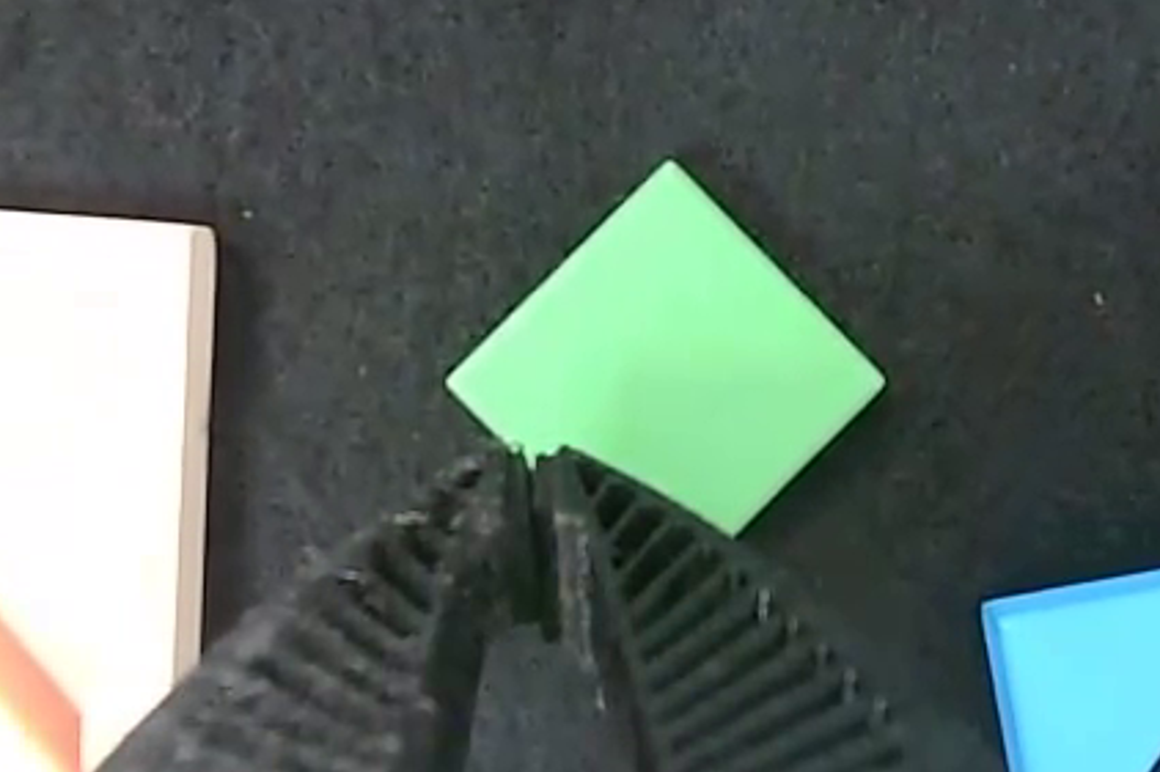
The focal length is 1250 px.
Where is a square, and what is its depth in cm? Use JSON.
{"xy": [666, 344], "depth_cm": 13.8}
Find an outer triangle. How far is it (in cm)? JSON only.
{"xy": [1133, 668], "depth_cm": 14.2}
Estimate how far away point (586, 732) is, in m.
0.15
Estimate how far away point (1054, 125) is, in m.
0.15
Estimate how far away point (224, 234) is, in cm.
14.6
